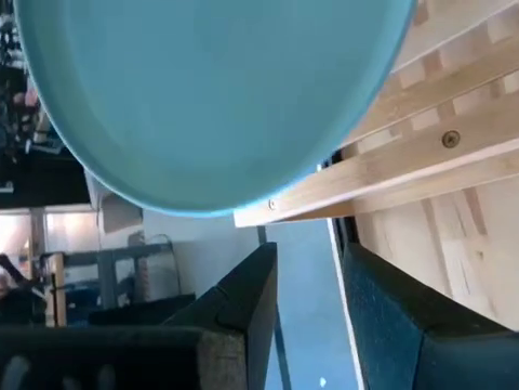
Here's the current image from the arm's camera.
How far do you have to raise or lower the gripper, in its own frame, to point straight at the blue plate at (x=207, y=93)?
up by 4.6 cm
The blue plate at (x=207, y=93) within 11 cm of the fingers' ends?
yes
